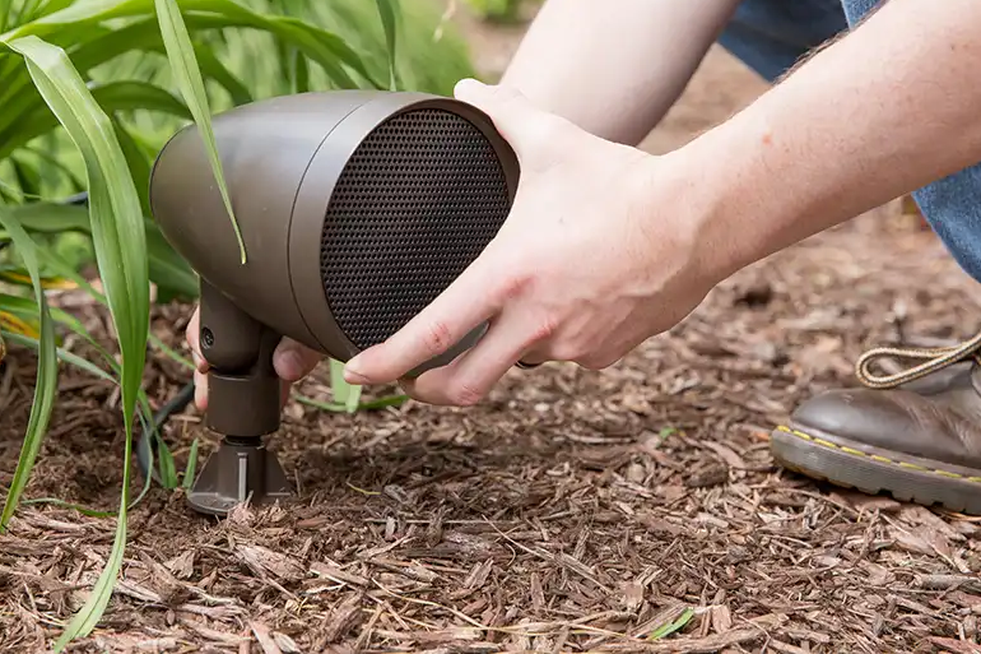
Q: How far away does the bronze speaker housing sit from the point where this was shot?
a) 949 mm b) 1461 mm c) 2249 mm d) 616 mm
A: a)
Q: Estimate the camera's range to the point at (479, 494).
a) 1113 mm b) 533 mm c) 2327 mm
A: a)
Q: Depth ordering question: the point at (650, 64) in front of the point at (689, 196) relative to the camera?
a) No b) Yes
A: a)
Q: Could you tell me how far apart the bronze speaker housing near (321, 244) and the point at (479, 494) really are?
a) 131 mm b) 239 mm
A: b)
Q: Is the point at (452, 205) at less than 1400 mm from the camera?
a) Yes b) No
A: a)
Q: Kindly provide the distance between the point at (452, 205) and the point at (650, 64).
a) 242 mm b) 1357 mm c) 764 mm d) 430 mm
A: a)
